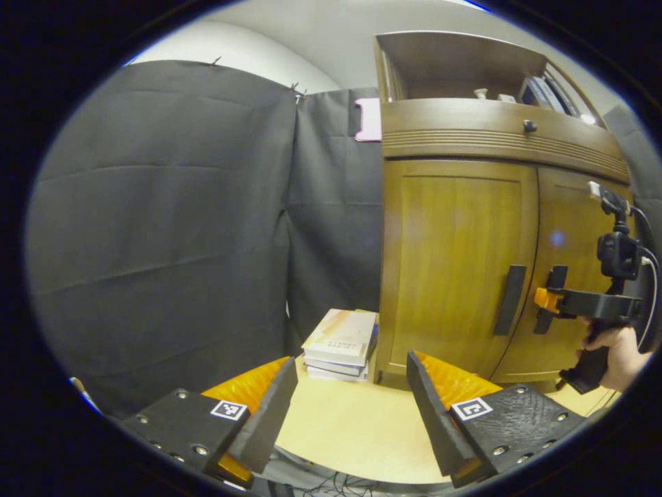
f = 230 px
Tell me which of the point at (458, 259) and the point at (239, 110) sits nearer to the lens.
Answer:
the point at (458, 259)
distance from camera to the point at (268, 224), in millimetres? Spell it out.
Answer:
one thousand one hundred forty-eight millimetres
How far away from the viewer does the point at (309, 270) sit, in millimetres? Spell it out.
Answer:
one thousand three hundred twenty millimetres
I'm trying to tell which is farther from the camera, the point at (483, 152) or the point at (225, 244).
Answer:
the point at (225, 244)
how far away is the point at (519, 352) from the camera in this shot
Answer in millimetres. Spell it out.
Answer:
two hundred eighty-three millimetres
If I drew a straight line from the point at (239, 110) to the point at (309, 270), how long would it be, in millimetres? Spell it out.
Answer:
one thousand one hundred ninety-five millimetres
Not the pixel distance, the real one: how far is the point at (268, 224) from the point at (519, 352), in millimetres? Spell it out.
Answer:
one thousand one hundred ninety-seven millimetres
